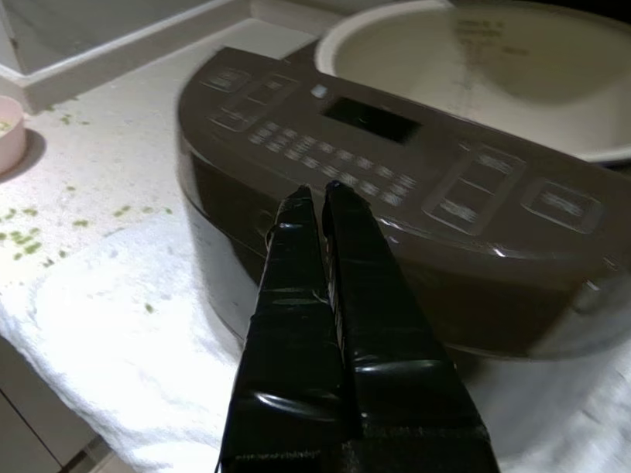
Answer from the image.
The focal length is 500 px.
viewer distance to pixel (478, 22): 41.6 cm
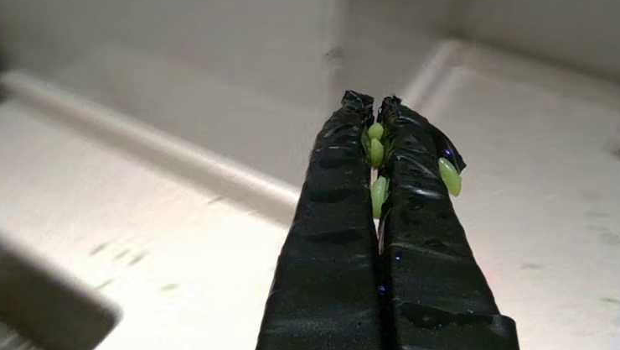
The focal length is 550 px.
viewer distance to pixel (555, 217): 59.9 cm
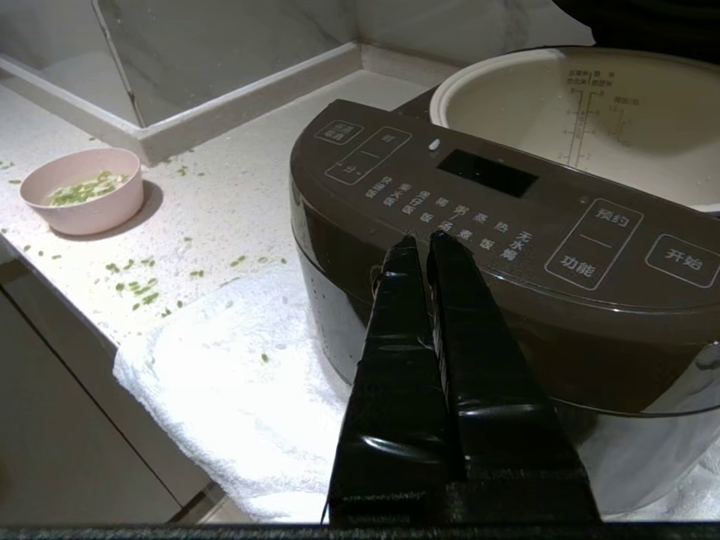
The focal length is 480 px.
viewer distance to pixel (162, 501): 98.2 cm
